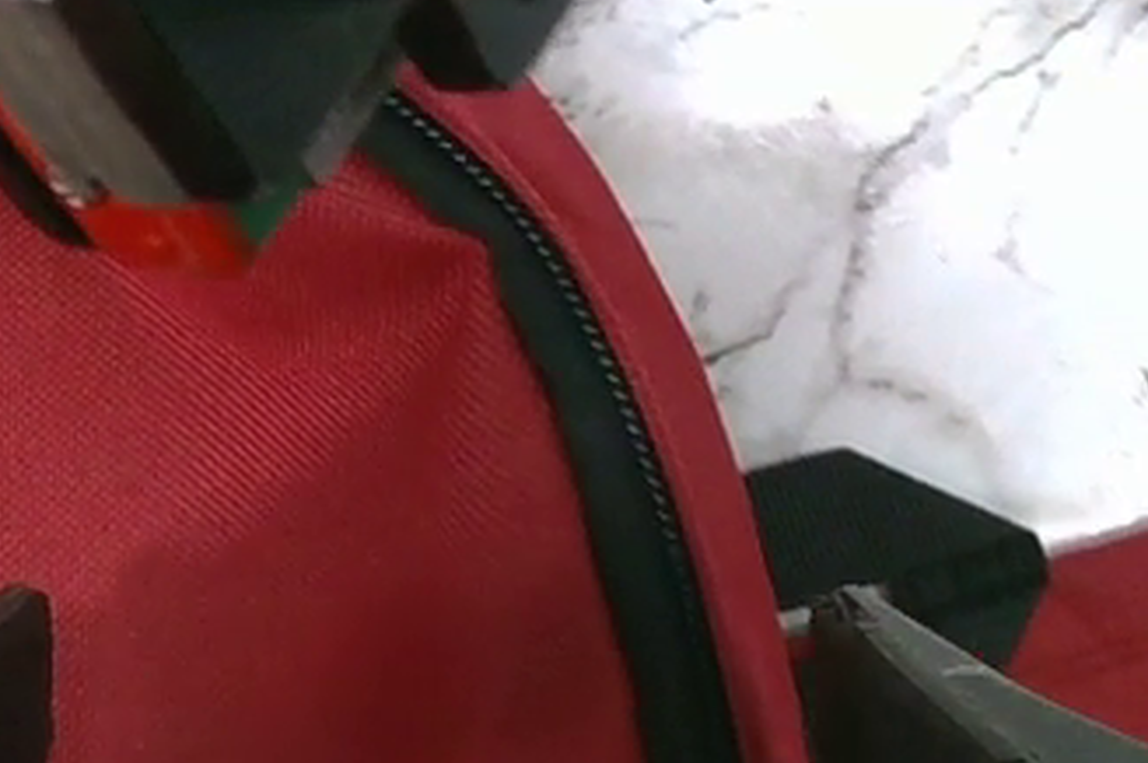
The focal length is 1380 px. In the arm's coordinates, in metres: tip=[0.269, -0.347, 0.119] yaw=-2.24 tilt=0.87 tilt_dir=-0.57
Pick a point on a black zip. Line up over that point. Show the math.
Black zip: at (638, 600)
Where the gripper would land: (439, 608)
Offset right in the image ≈ 0.023 m
Offset up in the image ≈ 0.000 m
Image right, in the arm's axes = (cos(yaw), sin(yaw)) = (cos(-2.24), sin(-2.24)) = (-0.620, -0.784)
Image up, in the arm's axes = (-sin(yaw), cos(yaw)) = (0.784, -0.620)
Move = offset right * image right + offset up * image up = 0.023 * (-0.620, -0.784) + 0.000 * (0.784, -0.620) = (-0.014, -0.018) m
Target = tip + move = (0.269, -0.347) + (-0.014, -0.018) = (0.255, -0.365) m
Distance to move = sqrt((-0.014)^2 + (-0.018)^2) = 0.023 m
Lined up before the move (within 0.02 m)? 0.023 >= 0.02, so no
